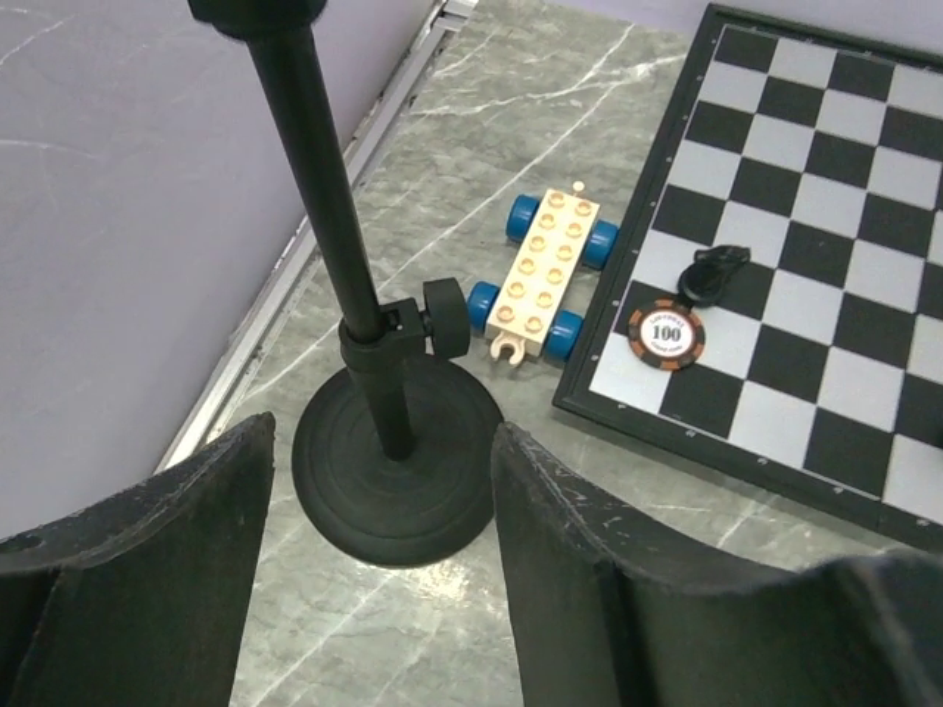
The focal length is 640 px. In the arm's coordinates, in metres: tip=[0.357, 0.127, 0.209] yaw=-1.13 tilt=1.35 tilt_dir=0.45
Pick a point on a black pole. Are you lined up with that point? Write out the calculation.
Black pole: pixel (286, 58)
Spot straight below the gripper: (416, 558)
Gap right in the image ≈ -0.014 m
Gap up in the image ≈ 0.051 m
Image right, in the arm's axes = (cos(yaw), sin(yaw)) = (cos(-1.13), sin(-1.13)) = (0.427, -0.904)
Image up, in the arm's axes = (-sin(yaw), cos(yaw)) = (0.904, 0.427)
Move = gap right × image right + gap up × image up = -0.014 × (0.427, -0.904) + 0.051 × (0.904, 0.427) = (0.040, 0.034) m
Goal = tip + move = (0.357, 0.127) + (0.040, 0.034) = (0.397, 0.161) m
Distance to move = √(0.040² + 0.034²) = 0.052 m
Lined up (within 0.02 m)? 0.052 ≥ 0.02, so no
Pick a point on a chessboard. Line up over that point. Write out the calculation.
Chessboard: pixel (840, 158)
Spot straight below the gripper: (416, 558)
Gap right in the image ≈ 0.253 m
Gap up in the image ≈ 0.224 m
Image right, in the arm's axes = (cos(yaw), sin(yaw)) = (cos(-1.13), sin(-1.13)) = (0.427, -0.904)
Image up, in the arm's axes = (-sin(yaw), cos(yaw)) = (0.904, 0.427)
Move = gap right × image right + gap up × image up = 0.253 × (0.427, -0.904) + 0.224 × (0.904, 0.427) = (0.311, -0.133) m
Goal = tip + move = (0.357, 0.127) + (0.311, -0.133) = (0.668, -0.006) m
Distance to move = √(0.311² + (-0.133)²) = 0.338 m
Lined up already (within 0.02 m)? 0.338 ≥ 0.02, so no
